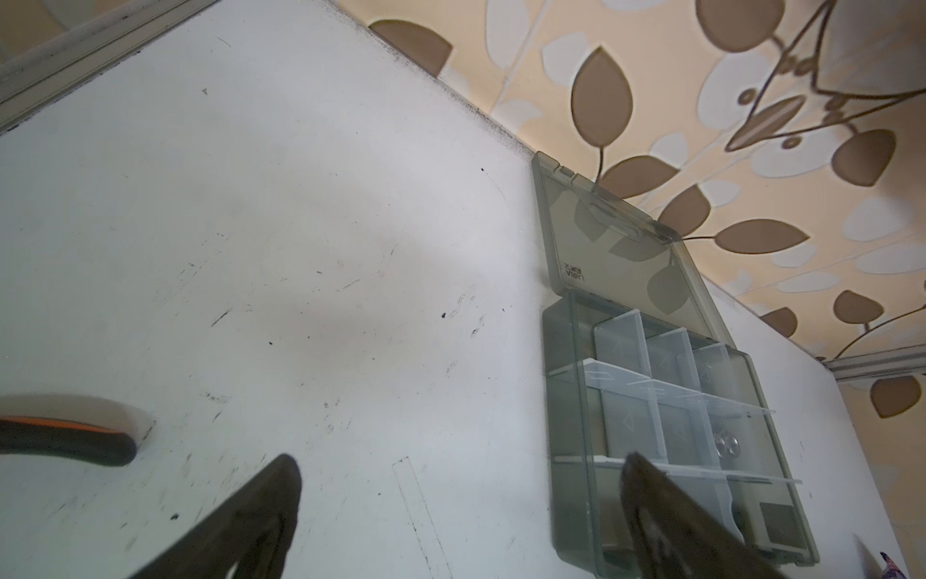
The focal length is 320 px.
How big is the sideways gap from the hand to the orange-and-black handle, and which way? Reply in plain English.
From here, 16.4 cm to the left.
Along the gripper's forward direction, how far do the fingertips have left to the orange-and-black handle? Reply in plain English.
Around 4.1 cm to go.
